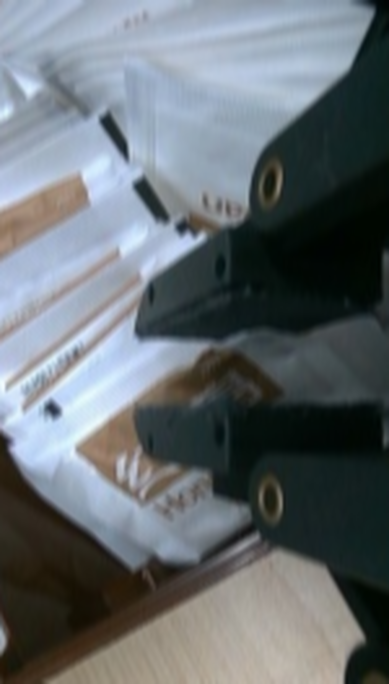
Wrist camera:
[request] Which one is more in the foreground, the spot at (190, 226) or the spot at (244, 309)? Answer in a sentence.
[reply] It's the spot at (244, 309).
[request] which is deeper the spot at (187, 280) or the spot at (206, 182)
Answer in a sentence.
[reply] It's the spot at (206, 182).
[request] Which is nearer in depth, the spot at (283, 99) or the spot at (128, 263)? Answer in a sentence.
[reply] That's the spot at (283, 99).
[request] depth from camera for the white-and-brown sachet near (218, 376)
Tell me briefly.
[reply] Looks like 100 millimetres.
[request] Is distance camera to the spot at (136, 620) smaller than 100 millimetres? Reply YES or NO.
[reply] YES
